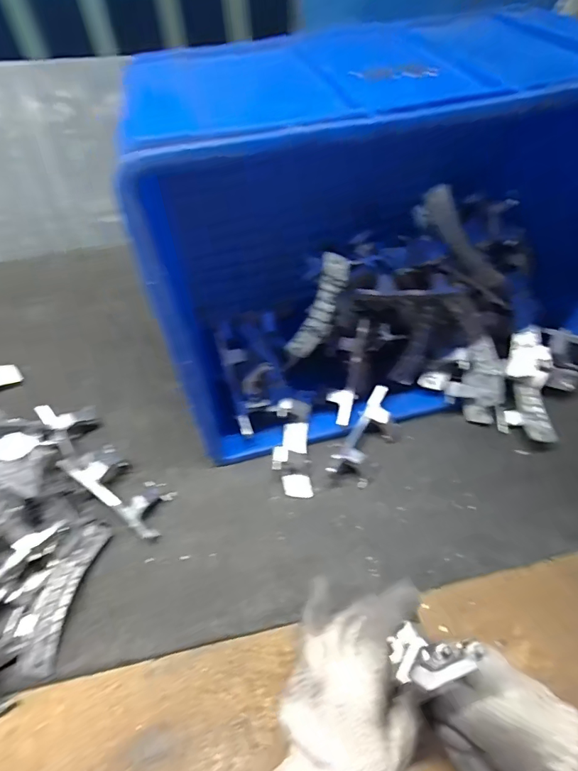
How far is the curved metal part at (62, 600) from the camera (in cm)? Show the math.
Opposite edges: (94, 522), (26, 677)
Real span ≈ 18.7 cm
Apparent span = √((94 − 26)² + (677 − 522)²) = 169 px
Focal length ≈ 440 px
Distance = focal length × real span ÷ apparent span = 440 × 18.7 ÷ 169 = 48.7 cm
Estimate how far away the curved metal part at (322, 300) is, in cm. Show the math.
Opposite edges: (337, 253), (292, 363)
Real span ≈ 16.6 cm
Apparent span = √((337 − 292)² + (363 − 253)²) = 119 px
Distance = focal length × real span ÷ apparent span = 440 × 16.6 ÷ 119 = 61.4 cm
